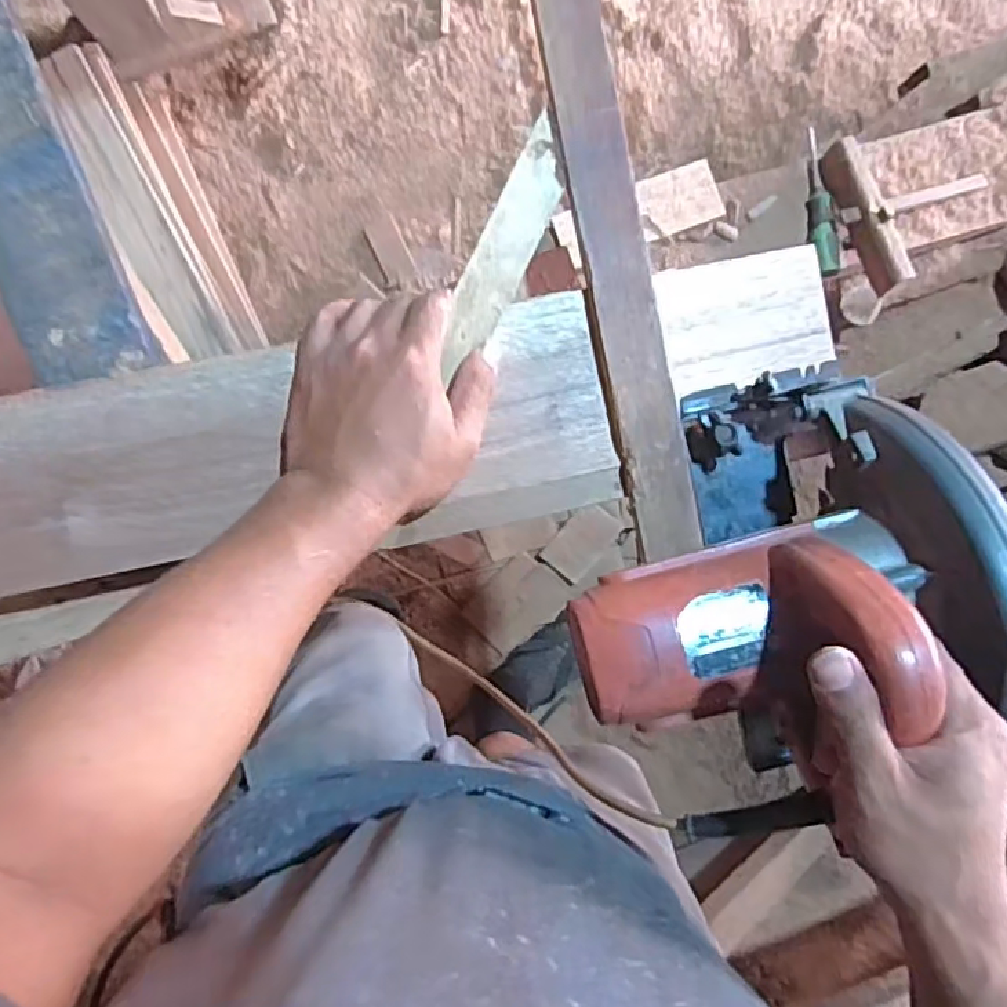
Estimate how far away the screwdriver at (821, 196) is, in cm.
105.4
